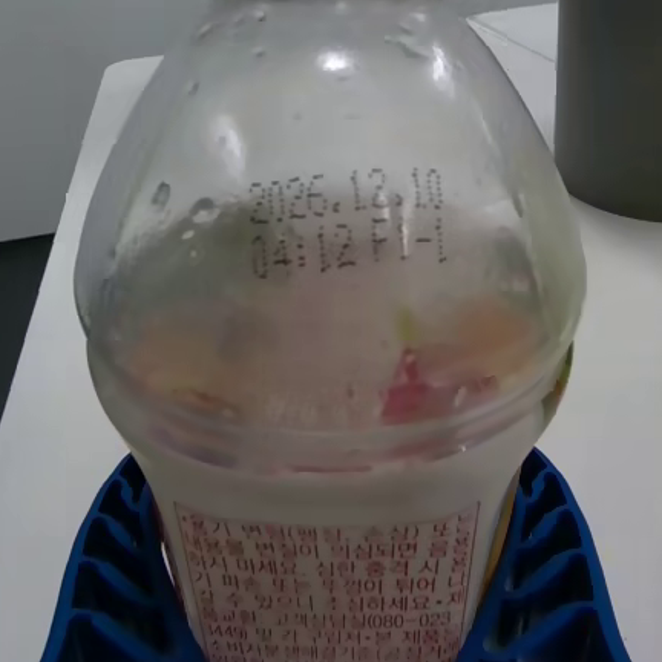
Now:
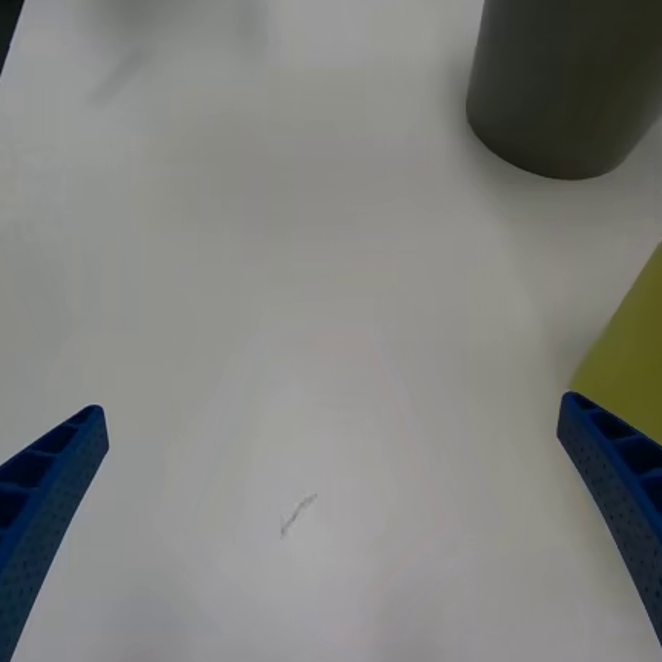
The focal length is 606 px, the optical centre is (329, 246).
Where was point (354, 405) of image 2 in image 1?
[591, 499]
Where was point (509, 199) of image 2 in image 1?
[649, 251]
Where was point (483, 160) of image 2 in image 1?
[600, 222]
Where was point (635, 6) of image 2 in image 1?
out of view
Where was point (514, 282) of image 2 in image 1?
out of view
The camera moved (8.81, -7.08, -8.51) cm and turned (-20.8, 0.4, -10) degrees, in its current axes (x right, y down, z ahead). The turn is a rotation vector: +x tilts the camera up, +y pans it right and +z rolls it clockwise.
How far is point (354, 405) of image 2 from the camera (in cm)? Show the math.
Match in image 1: (591, 499)
Lens distortion: small
Without the rotation = (591, 499) rotated by (20.8, -0.4, 10) degrees = (538, 303)
Shift in x = 538 - 354 = 184 px
Pixels from centre = 538 - 329 = 209 px
Depth = (focal length * move right - pixels from centre * move ahead) / shift = (606 * 8.81 - 209 * (-8.51)) / 184 = (5338.86 - (-1778.59)) / 184 = 7117.45 / 184 = 38.7 cm
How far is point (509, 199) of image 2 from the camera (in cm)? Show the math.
Match in image 1: (649, 251)
Lens distortion: small
Without the rotation = (649, 251) rotated by (20.8, -0.4, 10) degrees = (673, 83)
Shift in x = 673 - 509 = 164 px
Pixels from centre = 673 - 329 = 344 px
Depth = (focal length * move right - pixels from centre * move ahead) / shift = (606 * 8.81 - 344 * (-8.51)) / 164 = (5338.86 - (-2927.44)) / 164 = 8266.3 / 164 = 50.4 cm
